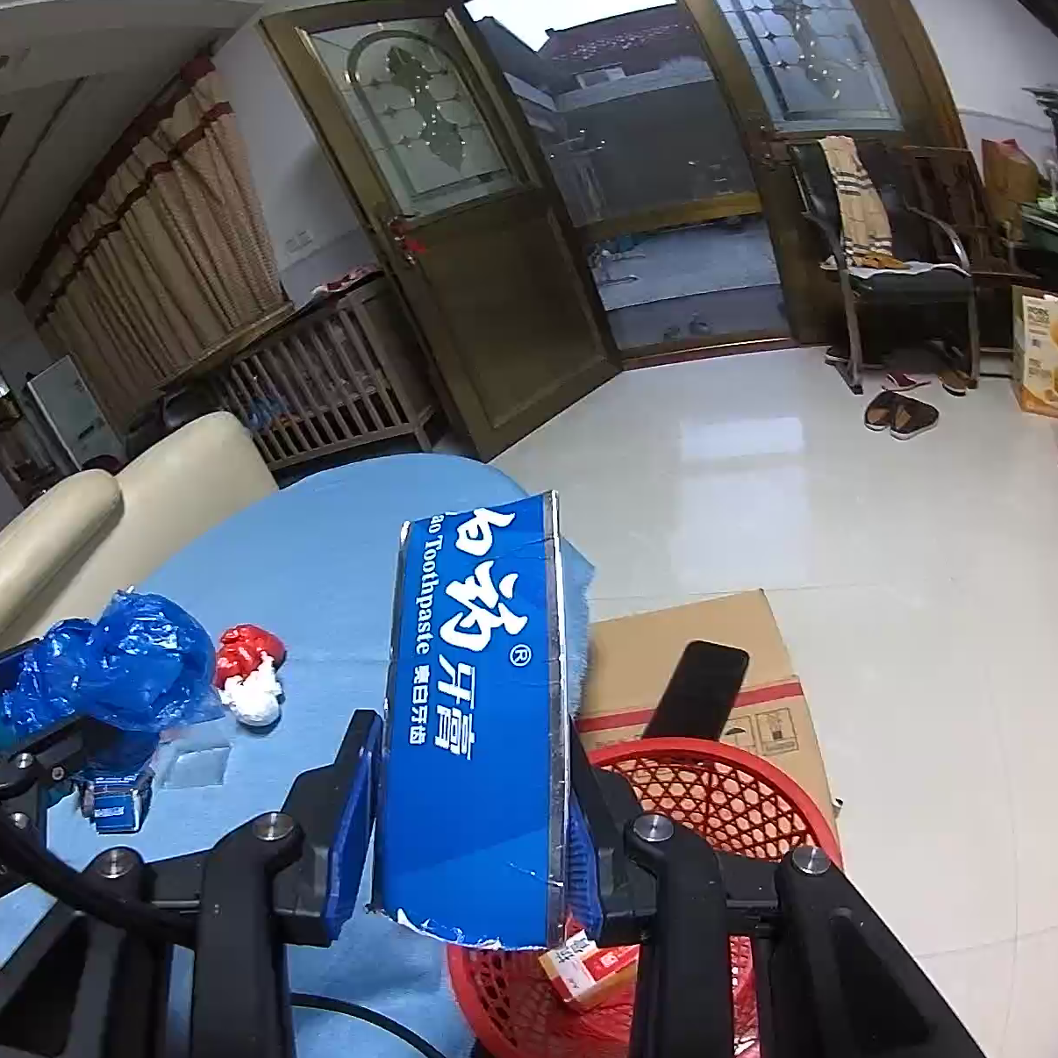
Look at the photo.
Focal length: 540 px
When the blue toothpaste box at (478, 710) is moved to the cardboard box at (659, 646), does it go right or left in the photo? right
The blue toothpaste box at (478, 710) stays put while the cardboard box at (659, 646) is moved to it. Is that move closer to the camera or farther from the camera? closer
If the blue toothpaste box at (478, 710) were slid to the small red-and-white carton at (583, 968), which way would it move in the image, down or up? down
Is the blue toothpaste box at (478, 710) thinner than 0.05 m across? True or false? true
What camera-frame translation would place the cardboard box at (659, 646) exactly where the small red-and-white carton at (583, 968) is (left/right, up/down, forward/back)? left by 0.14 m, then down by 0.18 m, then back by 0.28 m
